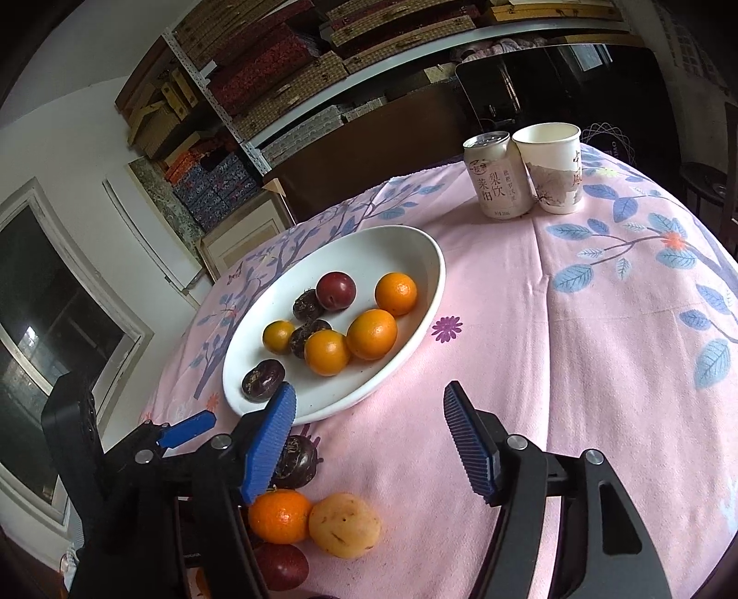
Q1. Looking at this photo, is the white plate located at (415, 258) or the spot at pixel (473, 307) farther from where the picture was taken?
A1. white plate located at (415, 258)

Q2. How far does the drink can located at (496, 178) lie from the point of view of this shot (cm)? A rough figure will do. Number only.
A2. 24

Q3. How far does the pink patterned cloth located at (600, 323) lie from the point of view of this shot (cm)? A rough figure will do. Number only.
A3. 14

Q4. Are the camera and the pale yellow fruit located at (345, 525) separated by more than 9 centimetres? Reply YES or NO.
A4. YES

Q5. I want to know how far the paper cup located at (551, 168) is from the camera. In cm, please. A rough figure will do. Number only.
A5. 20

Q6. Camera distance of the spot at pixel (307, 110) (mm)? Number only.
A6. 910

